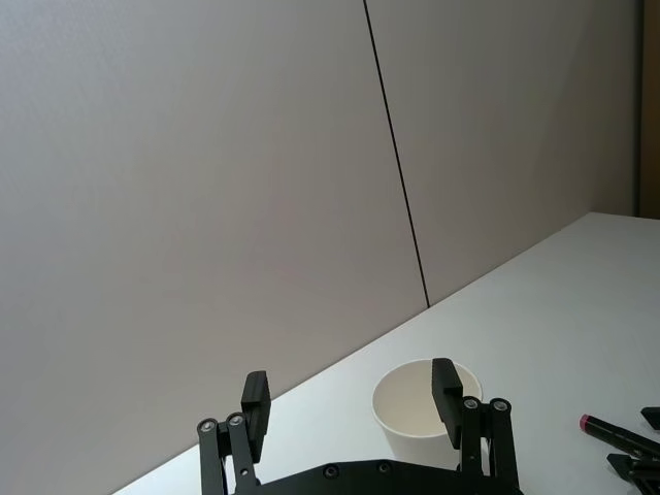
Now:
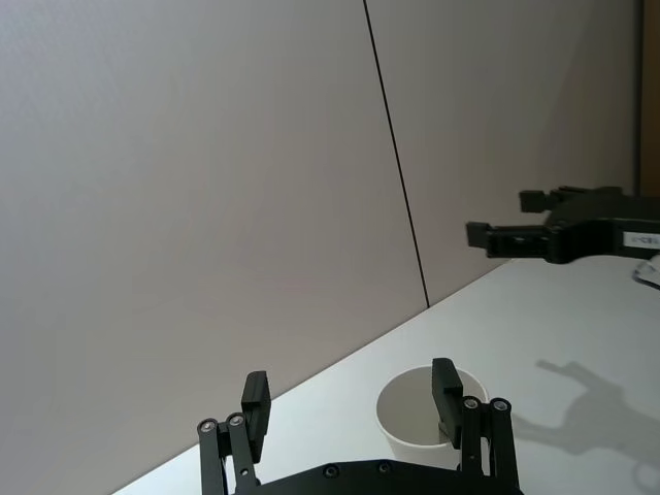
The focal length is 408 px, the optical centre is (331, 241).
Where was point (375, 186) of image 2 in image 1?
[375, 185]
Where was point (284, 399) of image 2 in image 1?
[284, 399]
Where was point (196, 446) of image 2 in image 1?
[196, 445]
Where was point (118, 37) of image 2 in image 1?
[117, 37]
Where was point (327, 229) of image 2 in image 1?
[327, 228]
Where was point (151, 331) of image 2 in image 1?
[151, 330]
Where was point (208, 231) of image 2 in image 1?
[208, 230]
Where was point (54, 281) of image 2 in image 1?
[54, 279]
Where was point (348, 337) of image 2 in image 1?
[348, 337]
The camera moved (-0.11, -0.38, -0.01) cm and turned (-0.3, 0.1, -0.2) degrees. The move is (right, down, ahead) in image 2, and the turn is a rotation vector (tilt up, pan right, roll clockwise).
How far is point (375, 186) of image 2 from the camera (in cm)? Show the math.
Same point in image 1: (375, 185)
Lens distortion: small
Corrected for the turn = (375, 185) rotated by (0.3, -0.1, 0.2) degrees = (375, 183)
Shift in y = 183 − 186 = -3 px, too small to triangulate
Depth ≈ 54.1 cm
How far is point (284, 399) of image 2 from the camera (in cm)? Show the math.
Same point in image 1: (284, 399)
Lens distortion: small
Corrected for the turn = (284, 399) rotated by (0.3, -0.1, 0.2) degrees = (283, 396)
Shift in y = 396 − 399 = -3 px, too small to triangulate
Depth ≈ 51.8 cm
